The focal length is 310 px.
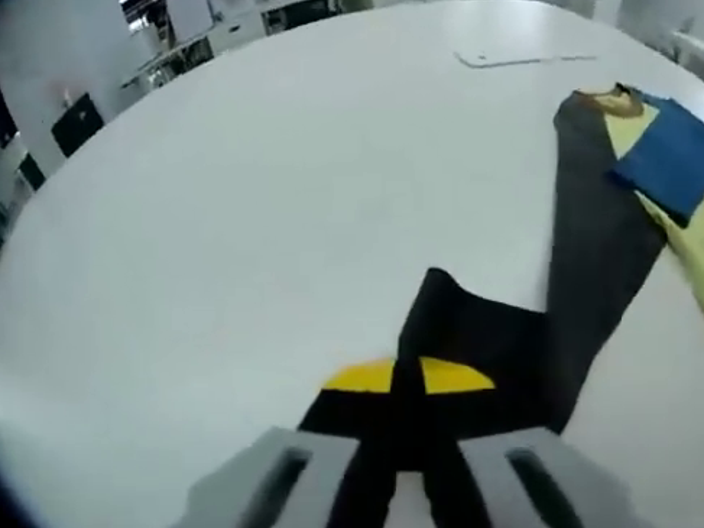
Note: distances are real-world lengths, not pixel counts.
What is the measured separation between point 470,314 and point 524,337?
3.3cm

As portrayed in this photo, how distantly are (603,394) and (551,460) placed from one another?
4.60 inches

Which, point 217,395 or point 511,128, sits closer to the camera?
point 217,395

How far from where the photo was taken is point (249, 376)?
173mm

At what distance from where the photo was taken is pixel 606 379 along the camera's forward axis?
11.6 centimetres

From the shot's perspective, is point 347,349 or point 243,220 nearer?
point 347,349

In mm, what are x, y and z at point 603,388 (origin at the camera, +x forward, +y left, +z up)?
(115, -133, -75)

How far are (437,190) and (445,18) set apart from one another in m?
0.625

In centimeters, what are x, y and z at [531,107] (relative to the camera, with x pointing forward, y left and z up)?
(26.0, -19.3, 17.1)

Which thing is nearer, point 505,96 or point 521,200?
point 521,200

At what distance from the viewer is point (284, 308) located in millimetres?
194

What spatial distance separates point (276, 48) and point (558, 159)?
665 millimetres

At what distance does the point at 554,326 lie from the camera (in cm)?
14.0

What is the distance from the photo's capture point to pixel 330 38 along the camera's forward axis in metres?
0.535

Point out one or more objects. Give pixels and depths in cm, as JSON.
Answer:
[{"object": "dark sleeve", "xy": [469, 340], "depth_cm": 14.0}, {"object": "white table", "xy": [246, 181], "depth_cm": 27.9}]

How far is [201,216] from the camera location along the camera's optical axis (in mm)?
268

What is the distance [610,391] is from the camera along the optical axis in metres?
0.112

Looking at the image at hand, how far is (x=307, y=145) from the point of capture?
0.951 feet
